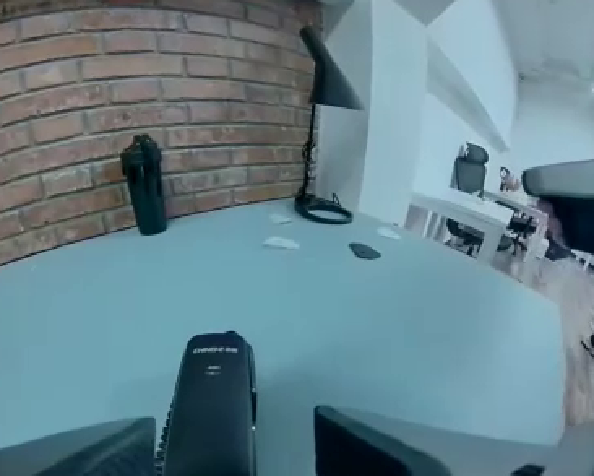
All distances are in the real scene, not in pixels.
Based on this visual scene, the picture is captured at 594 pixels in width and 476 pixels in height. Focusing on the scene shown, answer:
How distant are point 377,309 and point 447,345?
0.101 meters

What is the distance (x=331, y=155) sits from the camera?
2.893 ft

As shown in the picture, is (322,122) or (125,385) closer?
(125,385)

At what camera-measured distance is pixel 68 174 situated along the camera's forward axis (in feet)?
1.286

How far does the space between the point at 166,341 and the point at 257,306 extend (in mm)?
123

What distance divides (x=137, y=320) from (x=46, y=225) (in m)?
0.404

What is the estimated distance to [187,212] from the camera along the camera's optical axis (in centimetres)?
62.8

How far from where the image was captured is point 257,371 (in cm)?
20.8

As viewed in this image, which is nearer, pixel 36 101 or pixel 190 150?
pixel 36 101

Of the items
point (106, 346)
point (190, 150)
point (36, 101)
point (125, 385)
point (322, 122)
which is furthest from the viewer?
point (322, 122)

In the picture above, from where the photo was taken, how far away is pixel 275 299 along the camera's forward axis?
1.053 ft

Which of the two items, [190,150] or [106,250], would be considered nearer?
[106,250]

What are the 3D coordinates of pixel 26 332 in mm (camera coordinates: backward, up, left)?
(-176, -104, 340)

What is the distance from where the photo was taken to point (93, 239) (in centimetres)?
44.8

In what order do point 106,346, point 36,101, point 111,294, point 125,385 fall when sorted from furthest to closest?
1. point 36,101
2. point 111,294
3. point 106,346
4. point 125,385

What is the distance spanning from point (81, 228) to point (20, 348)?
0.365m

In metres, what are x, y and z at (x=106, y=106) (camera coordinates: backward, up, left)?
(-0.416, 0.312, 0.384)

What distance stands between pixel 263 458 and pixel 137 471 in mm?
128

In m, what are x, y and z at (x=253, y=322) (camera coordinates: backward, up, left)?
(-0.273, -0.099, 0.048)

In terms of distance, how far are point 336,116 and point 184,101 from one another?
494 millimetres

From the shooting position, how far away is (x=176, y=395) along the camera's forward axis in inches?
3.80

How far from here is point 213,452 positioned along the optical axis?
0.255ft

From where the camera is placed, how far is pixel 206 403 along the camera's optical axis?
0.096 metres
